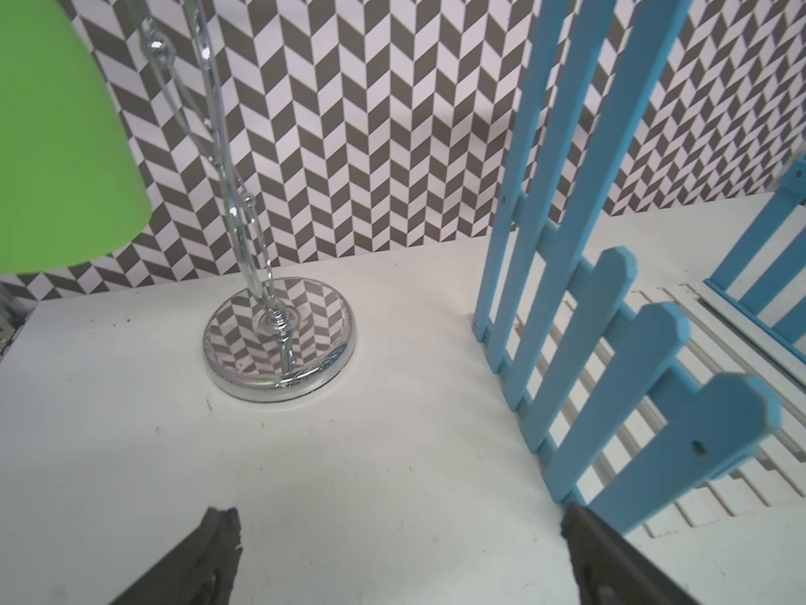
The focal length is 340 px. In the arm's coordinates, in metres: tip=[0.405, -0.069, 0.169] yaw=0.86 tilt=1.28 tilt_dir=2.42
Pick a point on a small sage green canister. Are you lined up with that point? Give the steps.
Small sage green canister: pixel (7, 183)
Where the gripper would land if lowered vertically: below the picture
Gap right in the picture ≈ -0.129 m
Gap up in the picture ≈ 0.081 m
Picture right, in the arm's axes = (cos(yaw), sin(yaw)) = (cos(0.86), sin(0.86)) = (0.652, 0.758)
Picture up, in the arm's axes = (-sin(yaw), cos(yaw)) = (-0.758, 0.652)
Move = gap right · picture right + gap up · picture up = -0.129 · (0.652, 0.758) + 0.081 · (-0.758, 0.652) = (-0.146, -0.045) m
Target = tip + move = (0.405, -0.069) + (-0.146, -0.045) = (0.259, -0.114) m
Distance to move = √((-0.146)² + (-0.045)²) = 0.153 m
Lined up (within 0.02 m)? 0.153 ≥ 0.02, so no
